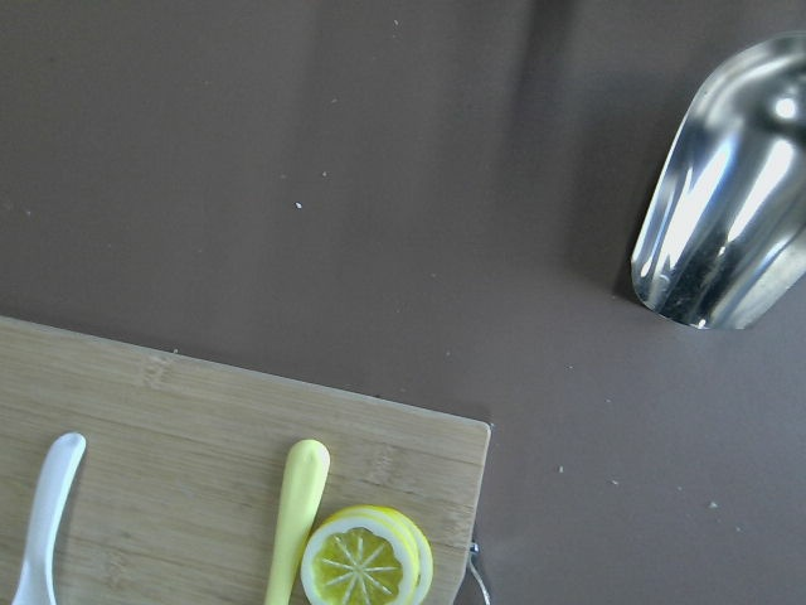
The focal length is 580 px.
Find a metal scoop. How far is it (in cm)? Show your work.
Location: (720, 248)
Opposite edges: (718, 67), (718, 327)
Size in the image = 327 - 67 = 260 px
Real size ≈ 12.6 cm
Distance from the camera = focal length × real size / size in the image = 580 × 12.6 / 260 = 28.1 cm
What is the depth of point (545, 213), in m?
0.322
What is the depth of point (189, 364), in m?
0.321
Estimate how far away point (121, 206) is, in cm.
34.5
